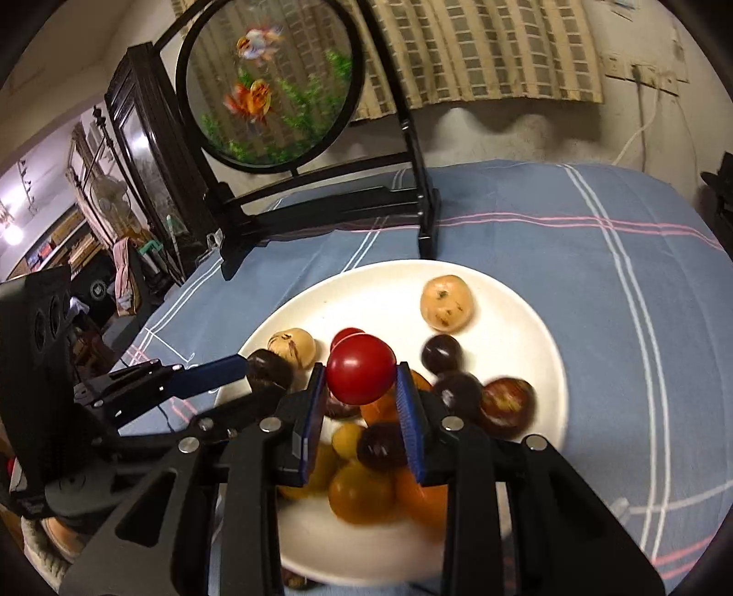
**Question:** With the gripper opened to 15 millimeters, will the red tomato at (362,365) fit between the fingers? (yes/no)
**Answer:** no

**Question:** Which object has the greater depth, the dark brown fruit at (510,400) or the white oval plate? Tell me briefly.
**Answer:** It would be the white oval plate.

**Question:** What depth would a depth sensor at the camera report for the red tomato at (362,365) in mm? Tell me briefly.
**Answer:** Maybe 110 millimeters.

